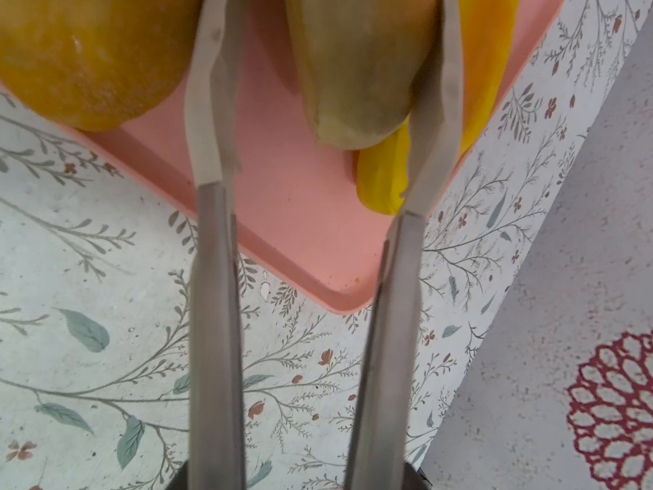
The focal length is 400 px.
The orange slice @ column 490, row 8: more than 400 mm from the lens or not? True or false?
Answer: false
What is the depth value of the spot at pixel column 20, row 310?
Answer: From where the picture was taken, the spot at pixel column 20, row 310 is about 138 mm away.
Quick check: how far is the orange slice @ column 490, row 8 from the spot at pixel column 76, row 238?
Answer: The orange slice @ column 490, row 8 and the spot at pixel column 76, row 238 sit about 202 mm from each other.
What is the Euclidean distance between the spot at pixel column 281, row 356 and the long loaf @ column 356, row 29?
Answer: The Euclidean distance from the spot at pixel column 281, row 356 to the long loaf @ column 356, row 29 measures 180 mm.
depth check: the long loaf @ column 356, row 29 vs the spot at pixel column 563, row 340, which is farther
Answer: In this photo, of the long loaf @ column 356, row 29 and the spot at pixel column 563, row 340, the more distant one is the spot at pixel column 563, row 340.
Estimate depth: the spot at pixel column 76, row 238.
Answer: From the viewpoint of this photo, the spot at pixel column 76, row 238 is 143 mm away.
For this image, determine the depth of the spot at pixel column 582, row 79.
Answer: The depth at the spot at pixel column 582, row 79 is 374 mm.
